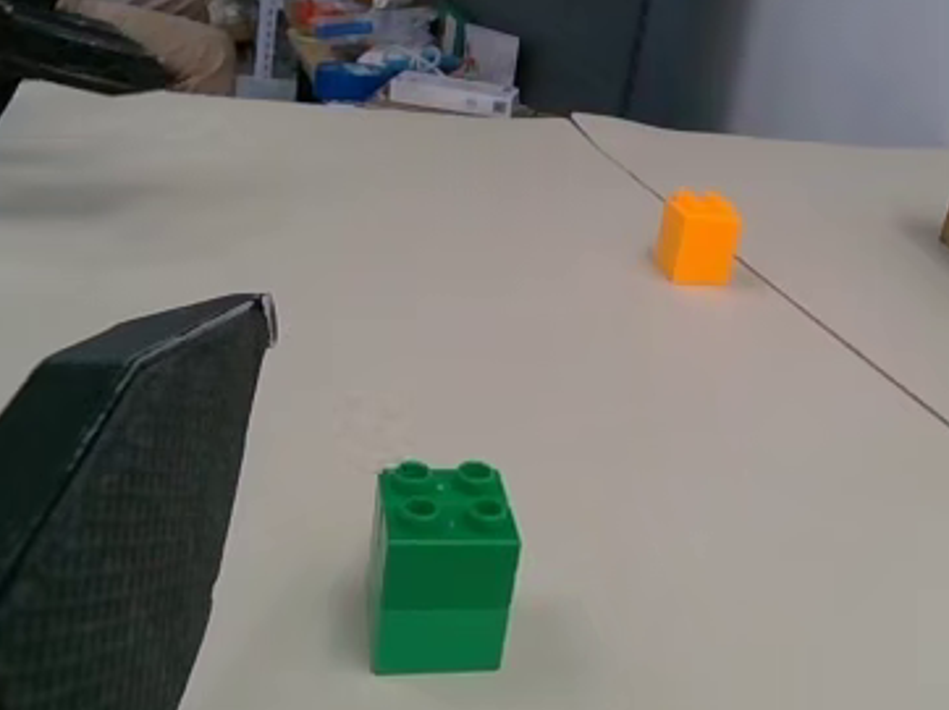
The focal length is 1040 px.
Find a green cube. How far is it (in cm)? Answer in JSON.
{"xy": [446, 564], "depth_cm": 23.4}
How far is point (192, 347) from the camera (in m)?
0.082
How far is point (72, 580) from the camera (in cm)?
6.1
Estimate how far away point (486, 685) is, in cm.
24.1
